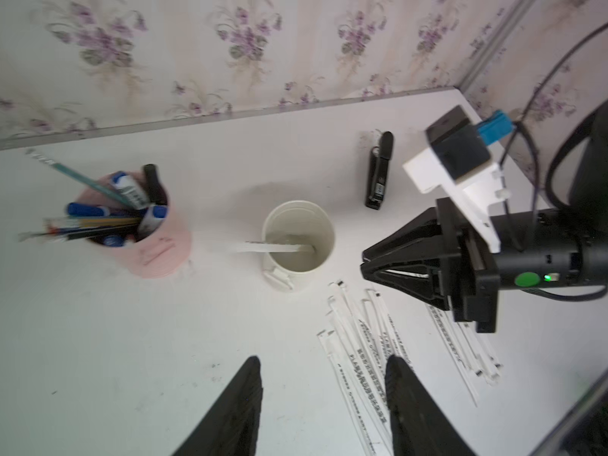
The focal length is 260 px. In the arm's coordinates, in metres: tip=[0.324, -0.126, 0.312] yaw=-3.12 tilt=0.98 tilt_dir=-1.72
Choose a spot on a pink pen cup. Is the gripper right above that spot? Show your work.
Pink pen cup: pixel (159, 252)
Spot straight below the gripper: (275, 370)
Error right in the picture ≈ -0.154 m
Error up in the picture ≈ 0.118 m
Picture right, in the arm's axes = (cos(yaw), sin(yaw)) = (cos(-3.12), sin(-3.12)) = (-1.000, -0.022)
Picture up, in the arm's axes = (-sin(yaw), cos(yaw)) = (0.022, -1.000)
Move = error right × picture right + error up × picture up = -0.154 × (-1.000, -0.022) + 0.118 × (0.022, -1.000) = (0.157, -0.115) m
Goal = tip + move = (0.324, -0.126) + (0.157, -0.115) = (0.481, -0.241) m
Distance to move = √(0.157² + (-0.115)²) = 0.195 m
Lined up (within 0.02 m)? 0.195 ≥ 0.02, so no
